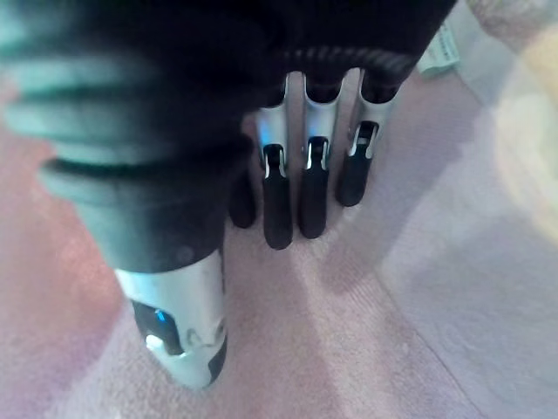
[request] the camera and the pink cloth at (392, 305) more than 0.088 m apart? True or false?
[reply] True.
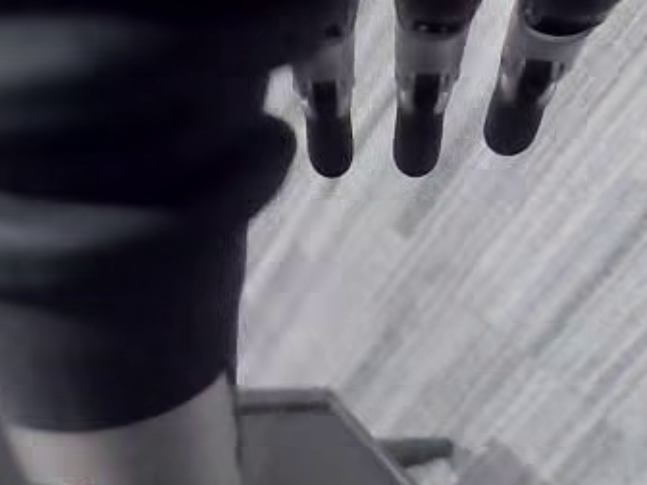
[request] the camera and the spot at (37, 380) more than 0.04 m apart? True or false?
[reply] True.
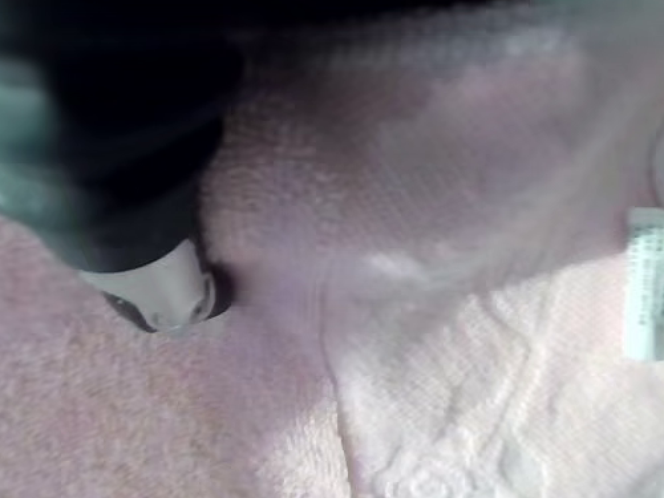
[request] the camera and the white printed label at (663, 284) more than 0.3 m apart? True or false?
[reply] False.
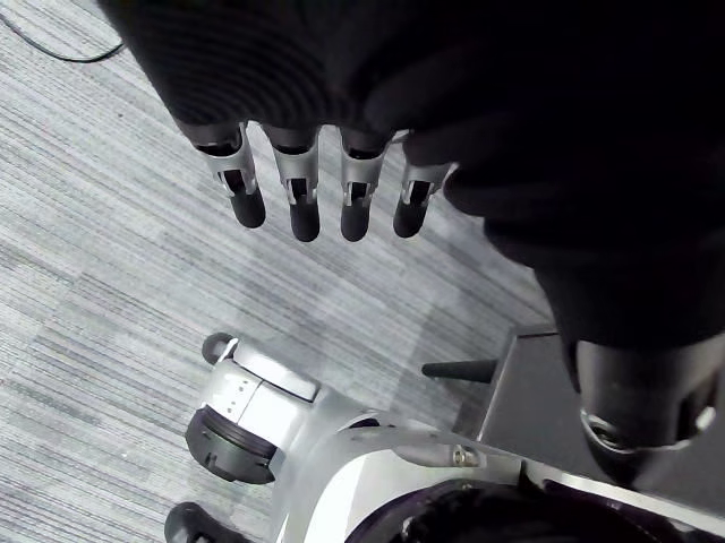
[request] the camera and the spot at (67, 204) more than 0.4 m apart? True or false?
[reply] True.
